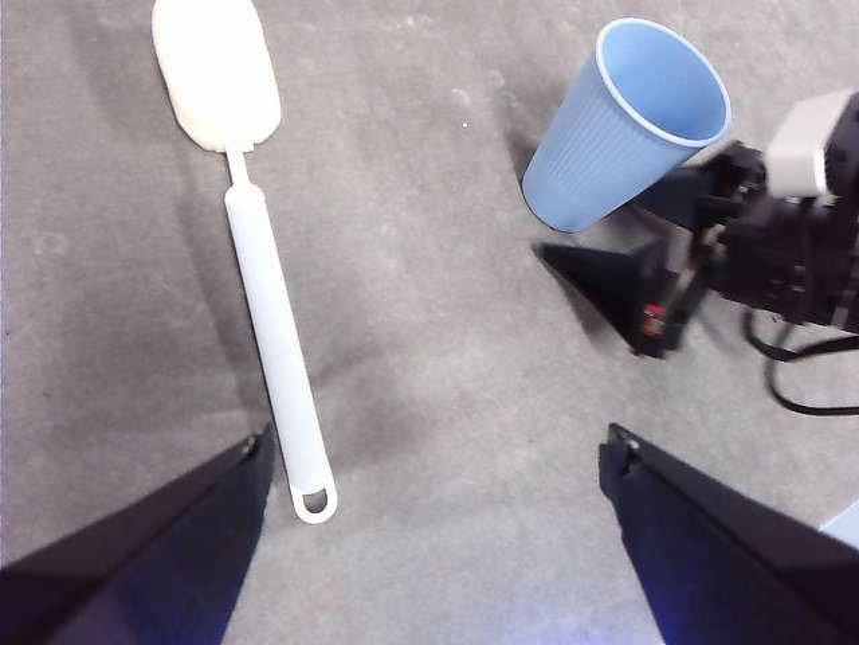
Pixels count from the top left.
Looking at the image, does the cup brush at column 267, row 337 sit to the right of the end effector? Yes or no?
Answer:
no
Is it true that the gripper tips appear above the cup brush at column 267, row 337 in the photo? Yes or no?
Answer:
No.
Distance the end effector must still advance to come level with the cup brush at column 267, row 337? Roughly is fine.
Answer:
The cup brush at column 267, row 337 is 6 inches ahead.
